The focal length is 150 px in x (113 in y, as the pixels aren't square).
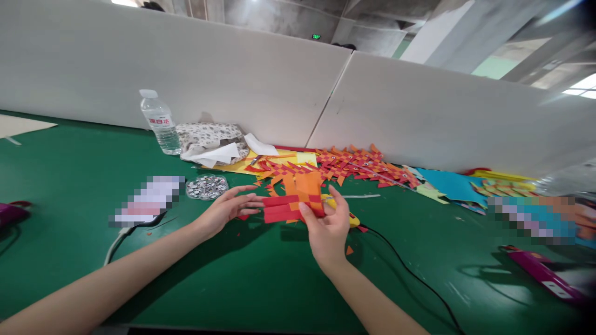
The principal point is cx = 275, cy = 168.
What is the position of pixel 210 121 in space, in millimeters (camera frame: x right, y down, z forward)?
(-236, -225, 523)

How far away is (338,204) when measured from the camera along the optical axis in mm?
237

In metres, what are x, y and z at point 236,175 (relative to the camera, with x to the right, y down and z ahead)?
(-0.115, 0.026, 0.432)

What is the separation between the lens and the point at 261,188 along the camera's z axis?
405 millimetres

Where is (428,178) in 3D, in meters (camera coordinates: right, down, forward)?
(0.632, 0.053, 0.598)

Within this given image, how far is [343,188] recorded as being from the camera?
17.86 inches

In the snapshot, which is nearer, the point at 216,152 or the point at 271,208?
the point at 271,208

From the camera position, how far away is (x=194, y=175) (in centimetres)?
40.8

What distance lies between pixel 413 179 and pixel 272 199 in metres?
0.612

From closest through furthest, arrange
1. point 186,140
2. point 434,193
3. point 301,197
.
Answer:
point 301,197 → point 186,140 → point 434,193

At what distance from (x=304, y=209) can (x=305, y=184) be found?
0.191 ft

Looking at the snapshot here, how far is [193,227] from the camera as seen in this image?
21.5cm

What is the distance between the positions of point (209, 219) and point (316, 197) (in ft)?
0.569

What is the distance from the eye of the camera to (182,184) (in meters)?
0.365

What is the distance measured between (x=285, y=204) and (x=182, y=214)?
0.746ft

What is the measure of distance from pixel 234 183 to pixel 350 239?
0.326 meters

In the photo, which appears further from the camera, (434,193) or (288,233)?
(434,193)

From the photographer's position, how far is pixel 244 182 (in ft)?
1.355

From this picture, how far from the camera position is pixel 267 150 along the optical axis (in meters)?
0.557

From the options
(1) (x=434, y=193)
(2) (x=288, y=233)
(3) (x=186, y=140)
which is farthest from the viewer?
(1) (x=434, y=193)

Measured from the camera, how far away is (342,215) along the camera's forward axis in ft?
0.737

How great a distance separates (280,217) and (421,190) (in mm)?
583
